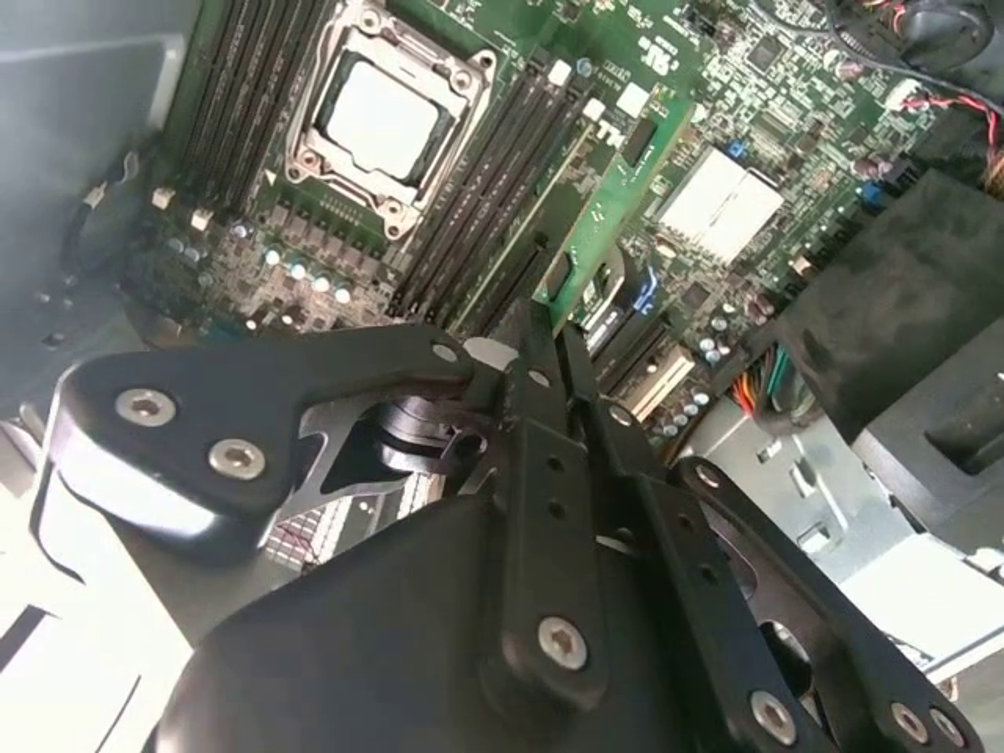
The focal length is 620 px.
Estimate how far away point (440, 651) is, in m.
0.07
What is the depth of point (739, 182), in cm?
29.2
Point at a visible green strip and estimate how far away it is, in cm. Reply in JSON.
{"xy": [622, 189], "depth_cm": 16.1}
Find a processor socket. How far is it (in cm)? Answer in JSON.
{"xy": [392, 109], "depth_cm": 28.5}
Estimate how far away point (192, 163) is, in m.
0.31
